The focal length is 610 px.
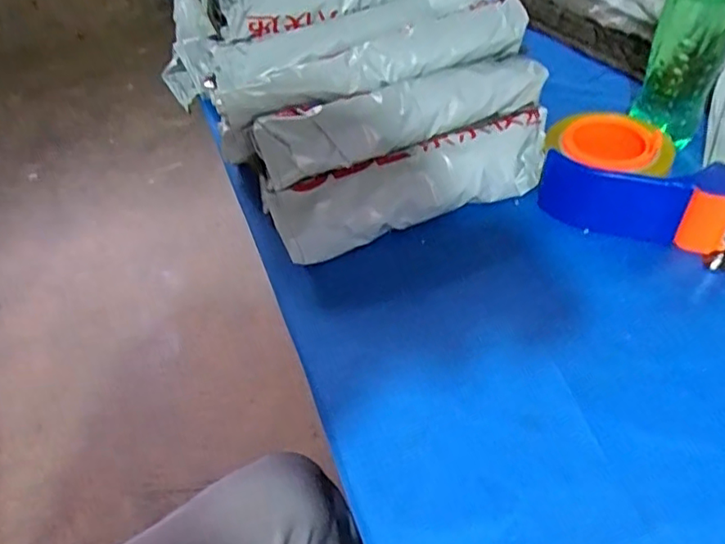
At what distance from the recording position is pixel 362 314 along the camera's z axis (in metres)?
0.464

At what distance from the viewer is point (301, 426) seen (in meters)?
1.106

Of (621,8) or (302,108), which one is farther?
(621,8)

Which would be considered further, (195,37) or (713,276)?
(195,37)

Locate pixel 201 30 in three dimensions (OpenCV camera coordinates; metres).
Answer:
(-0.186, -0.279, 0.712)

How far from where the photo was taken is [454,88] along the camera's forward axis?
52.5cm

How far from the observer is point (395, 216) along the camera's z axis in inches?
20.01

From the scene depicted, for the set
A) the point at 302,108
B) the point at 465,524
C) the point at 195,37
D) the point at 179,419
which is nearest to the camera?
the point at 465,524

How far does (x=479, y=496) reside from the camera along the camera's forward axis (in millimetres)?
365

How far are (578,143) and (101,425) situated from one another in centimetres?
106.2

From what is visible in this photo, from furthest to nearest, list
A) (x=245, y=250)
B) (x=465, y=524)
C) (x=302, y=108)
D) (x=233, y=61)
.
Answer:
(x=245, y=250)
(x=233, y=61)
(x=302, y=108)
(x=465, y=524)

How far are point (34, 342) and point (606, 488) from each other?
1.330m

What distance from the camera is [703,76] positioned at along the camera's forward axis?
1.719 ft

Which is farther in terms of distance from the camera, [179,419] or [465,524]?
[179,419]

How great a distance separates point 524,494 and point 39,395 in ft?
3.796

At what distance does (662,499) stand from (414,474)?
14.8 cm

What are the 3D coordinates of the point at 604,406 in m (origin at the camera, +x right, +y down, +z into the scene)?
(0.163, 0.091, 0.405)

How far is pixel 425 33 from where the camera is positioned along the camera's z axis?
1.782ft

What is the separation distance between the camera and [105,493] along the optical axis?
42.25 inches

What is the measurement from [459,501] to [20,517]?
3.247 feet

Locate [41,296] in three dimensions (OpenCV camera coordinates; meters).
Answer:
(-0.772, 0.060, 1.453)

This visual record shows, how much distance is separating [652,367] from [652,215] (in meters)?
0.135

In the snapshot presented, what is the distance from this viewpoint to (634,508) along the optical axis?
355mm
